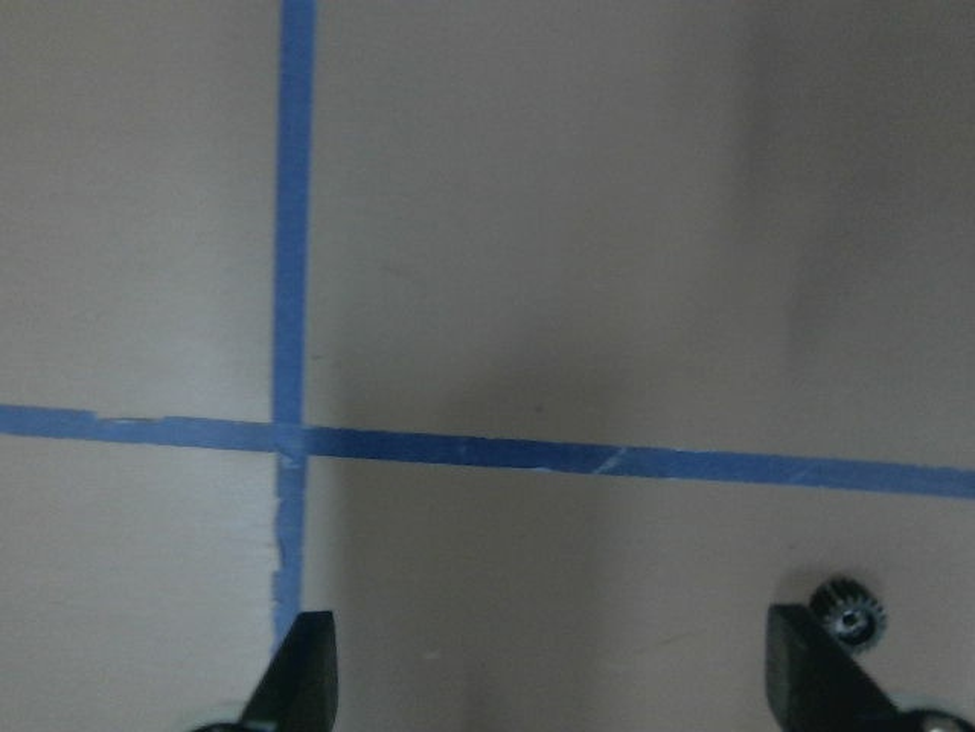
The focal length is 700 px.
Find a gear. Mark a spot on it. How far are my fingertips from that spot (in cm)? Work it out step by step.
Where the fingertips would meet: pixel (546, 621), depth ≈ 16.0 cm
Gear: pixel (844, 607), depth ≈ 21.7 cm
Forward = object depth − fingertip depth = 21.7 − 16.0 = 5.7 cm
Right of the fingertips ≈ 9.6 cm
Down from the fingertips ≈ 1.6 cm
Distance = √(forward² + right² + down²) = √(5.7² + 9.6² + 1.6²) = 11.3 cm
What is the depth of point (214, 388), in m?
0.214
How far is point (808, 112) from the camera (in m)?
0.198
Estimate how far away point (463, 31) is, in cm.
19.6
